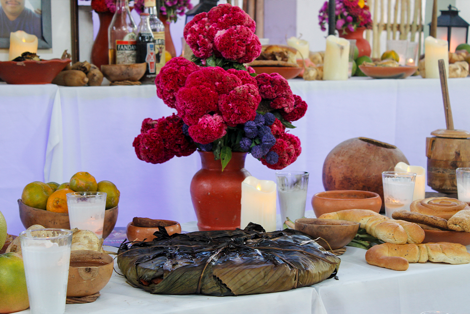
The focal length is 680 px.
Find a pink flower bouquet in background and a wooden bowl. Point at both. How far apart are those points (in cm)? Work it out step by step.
Pink flower bouquet in background: pixel (222, 98), depth ≈ 157.8 cm
Wooden bowl: pixel (60, 218), depth ≈ 156.1 cm
Gap across the image ≈ 46.6 cm
Depth gap = 157.8 - 156.1 = 1.7 cm
Total distance = sqrt(gap across the image^2 + depth gap^2) = sqrt(46.6^2 + 1.7^2) = 46.6 cm
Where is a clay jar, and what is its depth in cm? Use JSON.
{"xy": [360, 164], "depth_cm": 191.2}
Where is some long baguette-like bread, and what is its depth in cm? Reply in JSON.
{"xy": [381, 225], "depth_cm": 152.3}
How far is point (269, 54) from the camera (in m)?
2.556
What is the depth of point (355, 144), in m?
1.952
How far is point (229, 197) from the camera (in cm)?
168.1
